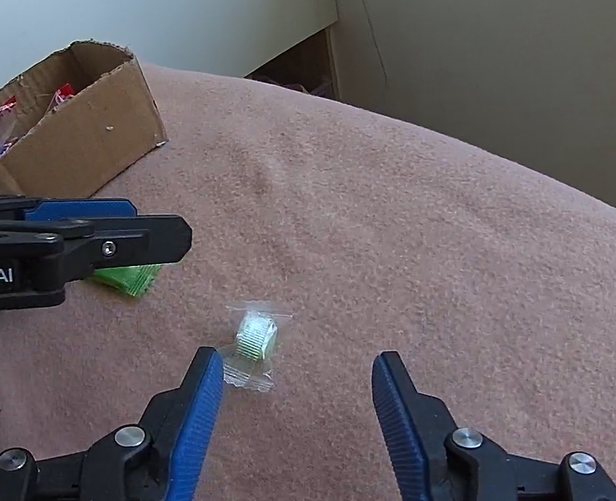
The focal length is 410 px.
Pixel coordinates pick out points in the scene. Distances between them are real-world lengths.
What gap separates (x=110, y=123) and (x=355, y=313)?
17.9 cm

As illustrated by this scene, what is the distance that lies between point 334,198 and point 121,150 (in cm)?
13.9

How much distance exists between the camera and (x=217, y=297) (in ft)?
0.555

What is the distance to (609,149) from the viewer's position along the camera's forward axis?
468mm

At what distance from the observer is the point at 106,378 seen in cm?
15.1

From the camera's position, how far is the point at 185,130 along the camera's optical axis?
0.258m

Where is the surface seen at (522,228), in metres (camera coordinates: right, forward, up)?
(0.098, 0.167, 0.010)

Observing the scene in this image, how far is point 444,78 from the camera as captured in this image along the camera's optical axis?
1.944 ft

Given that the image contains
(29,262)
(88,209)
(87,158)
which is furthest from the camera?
(87,158)

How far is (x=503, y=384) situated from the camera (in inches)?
4.99

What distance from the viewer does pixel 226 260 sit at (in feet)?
0.592

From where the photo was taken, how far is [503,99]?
0.544 meters

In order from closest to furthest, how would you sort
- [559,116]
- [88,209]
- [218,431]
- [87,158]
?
[218,431]
[88,209]
[87,158]
[559,116]

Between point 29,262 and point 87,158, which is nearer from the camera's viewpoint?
point 29,262

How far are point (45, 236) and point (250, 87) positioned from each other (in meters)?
0.216

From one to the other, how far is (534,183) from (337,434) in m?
0.154

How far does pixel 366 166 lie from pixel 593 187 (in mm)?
532

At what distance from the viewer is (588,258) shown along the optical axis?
0.150 m

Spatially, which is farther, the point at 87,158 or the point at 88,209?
the point at 87,158

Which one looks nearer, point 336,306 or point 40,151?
point 336,306

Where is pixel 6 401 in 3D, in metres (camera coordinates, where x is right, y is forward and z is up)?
(-0.144, 0.145, -0.072)

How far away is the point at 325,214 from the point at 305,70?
0.671 m

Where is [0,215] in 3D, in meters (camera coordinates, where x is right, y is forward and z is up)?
(-0.138, 0.144, 0.016)
